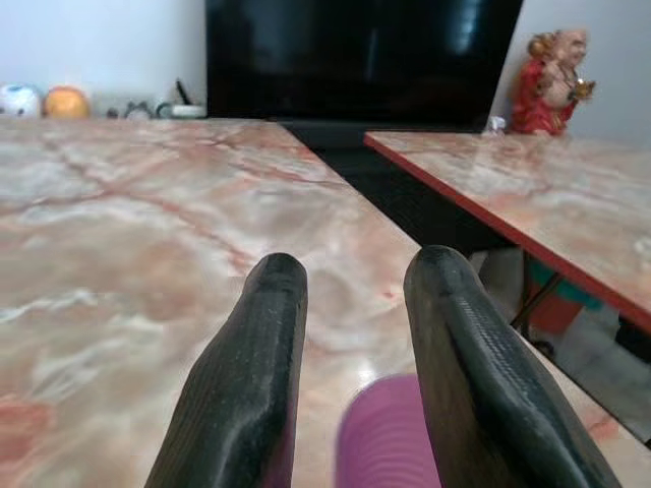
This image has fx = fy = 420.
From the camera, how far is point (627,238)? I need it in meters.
About 0.553m.
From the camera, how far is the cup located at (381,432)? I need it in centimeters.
About 15.3cm.
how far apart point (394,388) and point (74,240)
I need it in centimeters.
About 32.7cm.
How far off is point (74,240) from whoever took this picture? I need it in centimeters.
About 35.8cm.
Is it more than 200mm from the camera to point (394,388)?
No.
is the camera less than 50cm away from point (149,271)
Yes.
